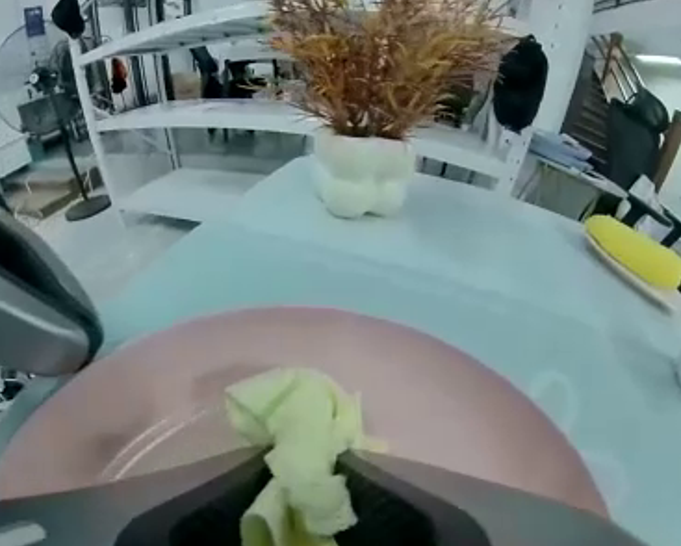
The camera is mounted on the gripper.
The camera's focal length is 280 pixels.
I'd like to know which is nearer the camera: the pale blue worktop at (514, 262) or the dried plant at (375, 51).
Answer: the dried plant
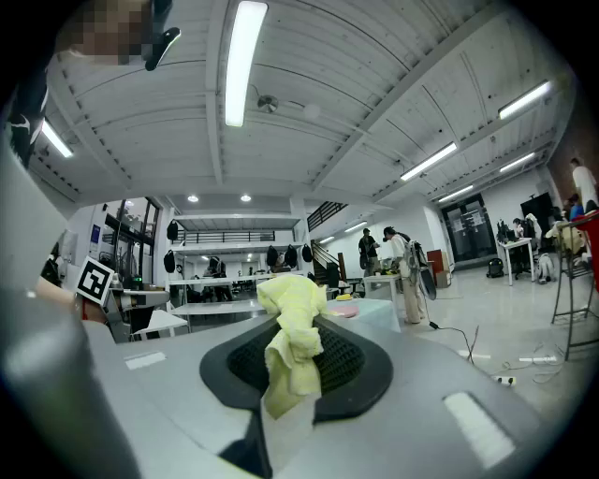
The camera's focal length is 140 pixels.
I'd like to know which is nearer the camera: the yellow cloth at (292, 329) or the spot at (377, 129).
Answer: the yellow cloth at (292, 329)
